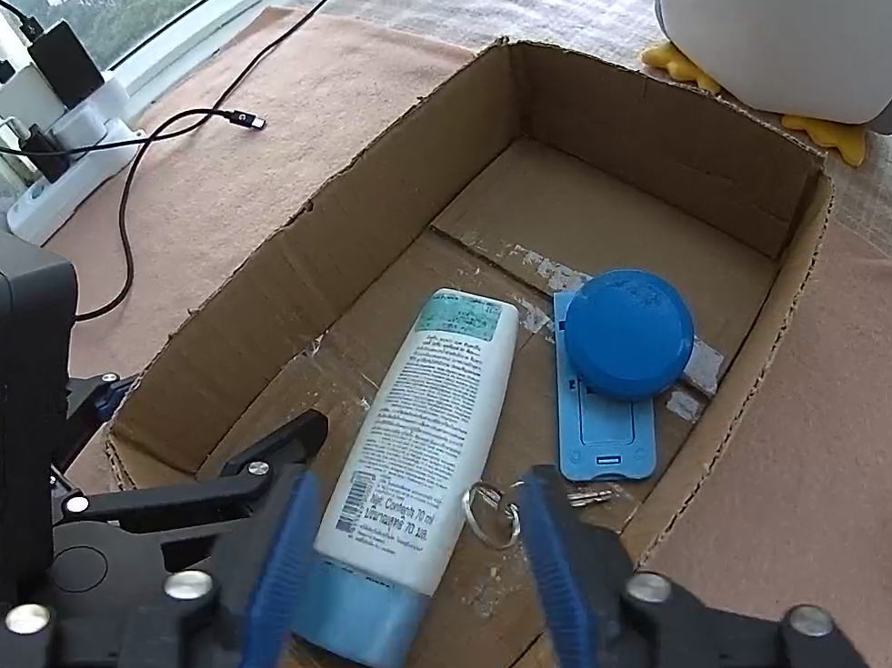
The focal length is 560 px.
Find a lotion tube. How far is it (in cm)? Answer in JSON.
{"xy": [420, 432], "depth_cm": 18.7}
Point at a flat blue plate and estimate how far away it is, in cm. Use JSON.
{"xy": [606, 432], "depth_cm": 19.8}
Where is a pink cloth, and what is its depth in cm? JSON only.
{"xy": [843, 432], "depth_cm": 18.0}
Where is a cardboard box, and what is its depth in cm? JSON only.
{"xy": [802, 259], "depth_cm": 16.4}
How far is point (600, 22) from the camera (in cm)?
34.4
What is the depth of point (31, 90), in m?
0.323
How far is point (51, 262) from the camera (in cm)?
10.3
